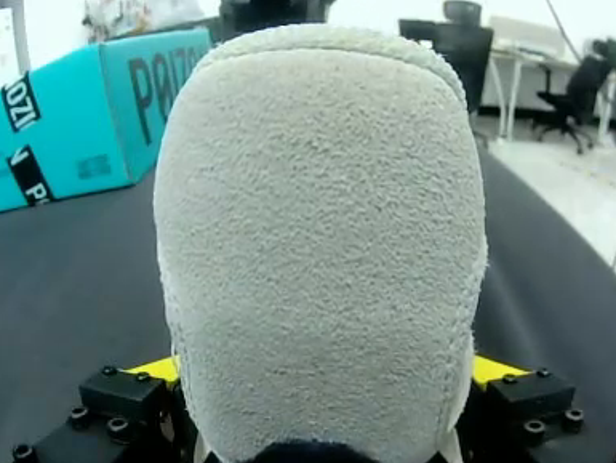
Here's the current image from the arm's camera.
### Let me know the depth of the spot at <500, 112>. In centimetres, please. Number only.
295

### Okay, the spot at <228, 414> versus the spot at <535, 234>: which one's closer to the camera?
spot at <228, 414>

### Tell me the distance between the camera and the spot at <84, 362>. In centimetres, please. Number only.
14

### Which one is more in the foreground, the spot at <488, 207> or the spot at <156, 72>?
spot at <488, 207>

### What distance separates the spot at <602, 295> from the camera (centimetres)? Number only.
14

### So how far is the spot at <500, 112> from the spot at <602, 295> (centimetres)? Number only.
358

